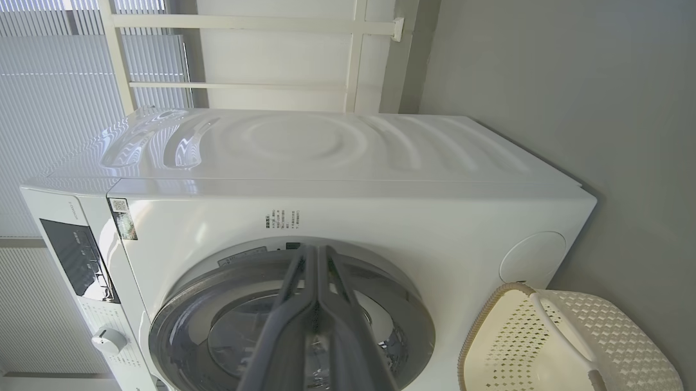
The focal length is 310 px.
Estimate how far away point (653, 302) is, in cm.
35.9
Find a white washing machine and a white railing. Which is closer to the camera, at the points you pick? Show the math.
White washing machine: pixel (177, 211), depth ≈ 39.9 cm
White railing: pixel (354, 26), depth ≈ 98.0 cm
Comparison: 39.9 < 98.0
Closer: white washing machine
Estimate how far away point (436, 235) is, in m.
0.43
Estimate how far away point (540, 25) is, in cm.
53.8
